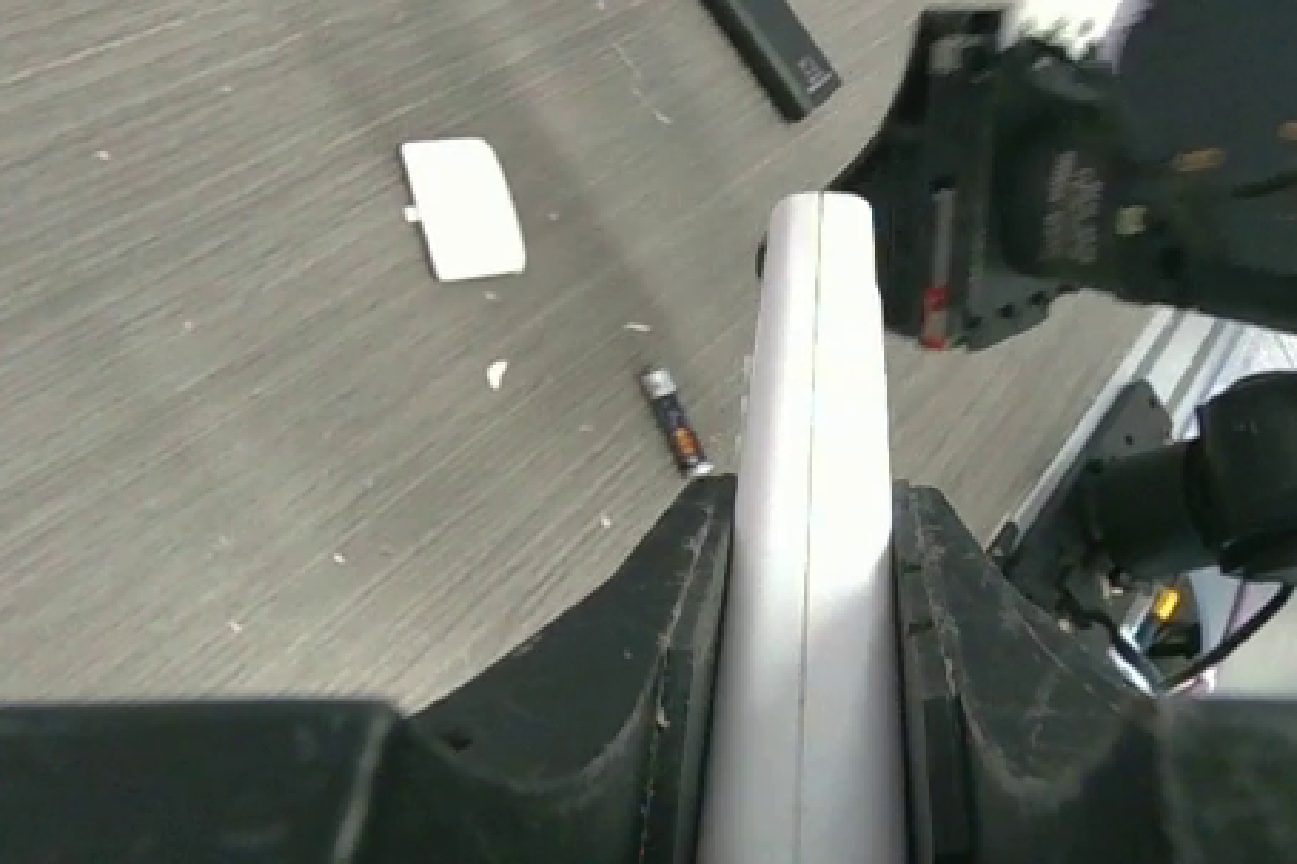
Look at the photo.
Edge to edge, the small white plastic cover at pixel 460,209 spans 37 mm.
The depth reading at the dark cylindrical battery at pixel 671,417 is 454 mm.
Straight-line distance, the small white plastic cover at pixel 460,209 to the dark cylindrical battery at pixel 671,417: 105 mm.
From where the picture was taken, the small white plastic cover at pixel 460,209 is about 417 mm away.
